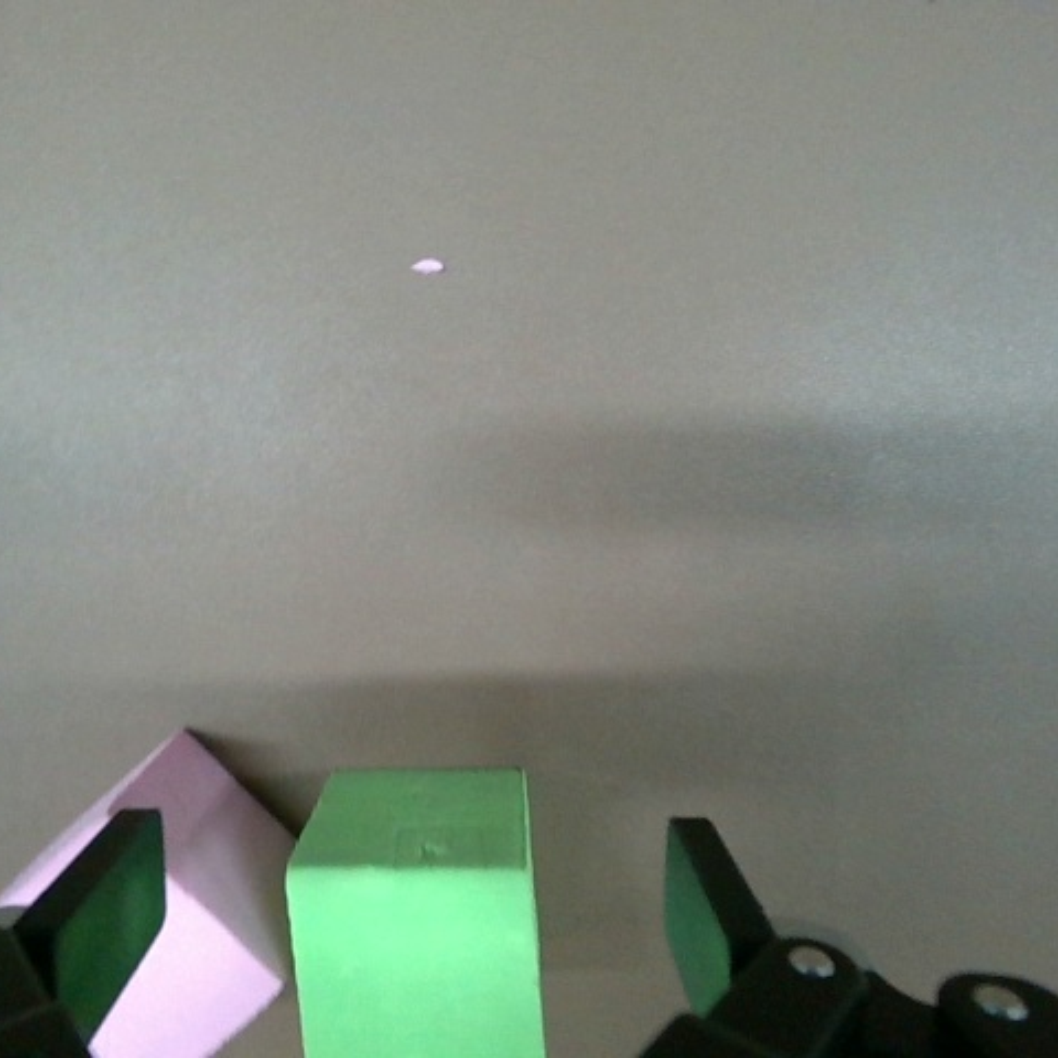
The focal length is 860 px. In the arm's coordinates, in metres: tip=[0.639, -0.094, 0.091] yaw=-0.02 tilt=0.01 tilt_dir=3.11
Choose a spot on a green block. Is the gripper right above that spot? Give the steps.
Green block: pixel (411, 898)
Where the gripper would land: (440, 714)
Gap right in the image ≈ -0.004 m
Gap up in the image ≈ -0.027 m
Image right, in the arm's axes = (cos(yaw), sin(yaw)) = (cos(-0.02), sin(-0.02)) = (1.000, -0.020)
Image up, in the arm's axes = (-sin(yaw), cos(yaw)) = (0.020, 1.000)
Move = gap right × image right + gap up × image up = -0.004 × (1.000, -0.020) + (-0.027) × (0.020, 1.000) = (-0.005, -0.027) m
New position = tip + move = (0.639, -0.094) + (-0.005, -0.027) = (0.634, -0.121) m
Distance to move = √((-0.005)² + (-0.027)²) = 0.027 m
Lined up (within 0.02 m)? 0.027 ≥ 0.02, so no
